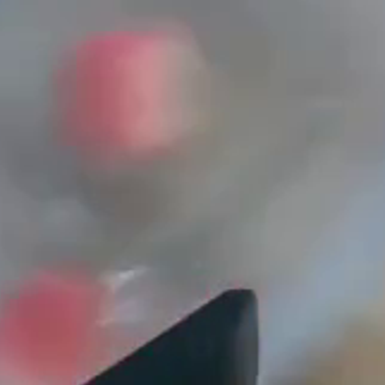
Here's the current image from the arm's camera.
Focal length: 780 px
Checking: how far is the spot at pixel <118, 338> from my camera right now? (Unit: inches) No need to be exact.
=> The camera is 9 in from the spot at pixel <118, 338>.
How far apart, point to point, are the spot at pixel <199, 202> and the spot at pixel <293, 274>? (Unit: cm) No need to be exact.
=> They're about 3 cm apart.
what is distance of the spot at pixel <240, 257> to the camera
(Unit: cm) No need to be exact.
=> Roughly 21 cm from the viewpoint.
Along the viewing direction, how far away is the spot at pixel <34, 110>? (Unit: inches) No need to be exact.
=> Its depth is about 8 in.
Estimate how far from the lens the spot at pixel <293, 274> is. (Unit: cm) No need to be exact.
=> 21 cm from the camera.
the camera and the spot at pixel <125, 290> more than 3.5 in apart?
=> yes
